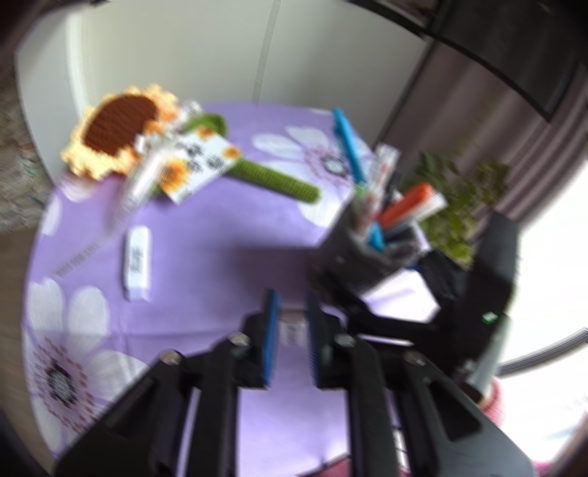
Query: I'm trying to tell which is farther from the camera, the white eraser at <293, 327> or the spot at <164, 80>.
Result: The spot at <164, 80> sits farther back.
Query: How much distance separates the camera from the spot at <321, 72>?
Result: Approximately 0.547 metres.
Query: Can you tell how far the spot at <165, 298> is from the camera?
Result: The spot at <165, 298> sits about 0.184 metres away.
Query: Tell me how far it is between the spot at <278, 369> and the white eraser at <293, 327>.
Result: I'd say 0.092 metres.
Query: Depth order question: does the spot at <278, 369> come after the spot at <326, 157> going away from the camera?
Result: no
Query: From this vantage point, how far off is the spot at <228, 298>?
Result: Estimated at 0.202 metres.
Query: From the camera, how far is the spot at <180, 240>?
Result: 0.219 metres from the camera.
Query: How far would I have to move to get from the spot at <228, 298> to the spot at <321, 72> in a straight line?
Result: About 0.678 metres apart.
